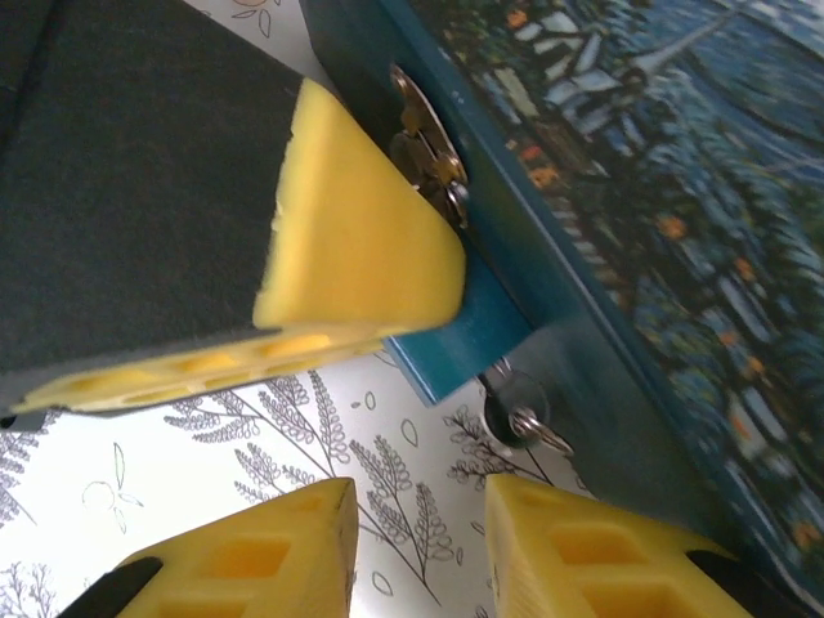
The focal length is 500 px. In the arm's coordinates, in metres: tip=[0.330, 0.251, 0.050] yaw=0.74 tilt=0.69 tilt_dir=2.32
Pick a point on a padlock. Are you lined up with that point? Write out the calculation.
Padlock: at (460, 335)
Spot straight below the gripper: (421, 483)
Gap right in the picture ≈ 0.007 m
Gap up in the picture ≈ 0.029 m
Picture right, in the arm's axes = (cos(yaw), sin(yaw)) = (cos(0.74), sin(0.74)) = (0.738, 0.674)
Picture up, in the arm's axes = (-sin(yaw), cos(yaw)) = (-0.674, 0.738)
Move = gap right * picture right + gap up * picture up = 0.007 * (0.738, 0.674) + 0.029 * (-0.674, 0.738) = (-0.014, 0.026) m
Target = tip + move = (0.330, 0.251) + (-0.014, 0.026) = (0.316, 0.277) m
Distance to move = sqrt((-0.014)^2 + 0.026^2) = 0.030 m
Lined up (within 0.02 m)? 0.030 >= 0.02, so no
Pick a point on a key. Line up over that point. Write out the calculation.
Key: at (515, 415)
Spot straight below the gripper: (421, 483)
Gap right in the picture ≈ 0.025 m
Gap up in the picture ≈ 0.017 m
Picture right, in the arm's axes = (cos(yaw), sin(yaw)) = (cos(0.74), sin(0.74)) = (0.738, 0.674)
Picture up, in the arm's axes = (-sin(yaw), cos(yaw)) = (-0.674, 0.738)
Move = gap right * picture right + gap up * picture up = 0.025 * (0.738, 0.674) + 0.017 * (-0.674, 0.738) = (0.007, 0.029) m
Target = tip + move = (0.330, 0.251) + (0.007, 0.029) = (0.337, 0.280) m
Distance to move = sqrt(0.007^2 + 0.029^2) = 0.030 m
Lined up to begin with (within 0.02 m)? 0.030 >= 0.02, so no
